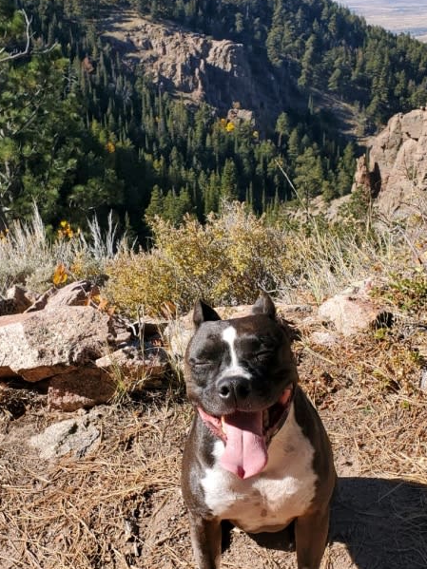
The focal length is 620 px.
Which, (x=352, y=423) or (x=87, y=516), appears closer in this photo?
(x=87, y=516)

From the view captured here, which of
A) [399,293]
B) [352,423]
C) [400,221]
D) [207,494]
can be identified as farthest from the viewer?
[400,221]

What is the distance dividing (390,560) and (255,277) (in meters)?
3.07

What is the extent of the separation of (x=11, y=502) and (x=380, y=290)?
2468 millimetres

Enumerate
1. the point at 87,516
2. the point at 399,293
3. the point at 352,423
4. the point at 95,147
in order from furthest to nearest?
1. the point at 95,147
2. the point at 399,293
3. the point at 352,423
4. the point at 87,516

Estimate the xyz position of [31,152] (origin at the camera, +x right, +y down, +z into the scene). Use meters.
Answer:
(-5.03, -3.63, 17.62)

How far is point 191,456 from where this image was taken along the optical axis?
198 cm

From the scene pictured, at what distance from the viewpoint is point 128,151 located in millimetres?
54982

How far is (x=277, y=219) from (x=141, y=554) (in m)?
4.67

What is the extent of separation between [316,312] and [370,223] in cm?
171

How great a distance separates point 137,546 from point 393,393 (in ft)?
5.14

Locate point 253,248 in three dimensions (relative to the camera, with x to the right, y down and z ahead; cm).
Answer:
(33, -29, 513)

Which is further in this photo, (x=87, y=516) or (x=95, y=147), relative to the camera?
(x=95, y=147)

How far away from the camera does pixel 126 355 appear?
323 centimetres

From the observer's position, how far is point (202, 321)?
200 centimetres

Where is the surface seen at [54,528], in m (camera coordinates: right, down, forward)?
(-0.66, 1.02, 2.52)

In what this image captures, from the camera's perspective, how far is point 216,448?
185 cm

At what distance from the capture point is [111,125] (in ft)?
224

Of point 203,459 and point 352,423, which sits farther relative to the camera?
point 352,423

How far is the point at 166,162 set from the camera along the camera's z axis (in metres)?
71.9

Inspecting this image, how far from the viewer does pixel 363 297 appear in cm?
392

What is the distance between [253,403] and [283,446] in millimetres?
254

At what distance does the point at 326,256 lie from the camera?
16.9ft
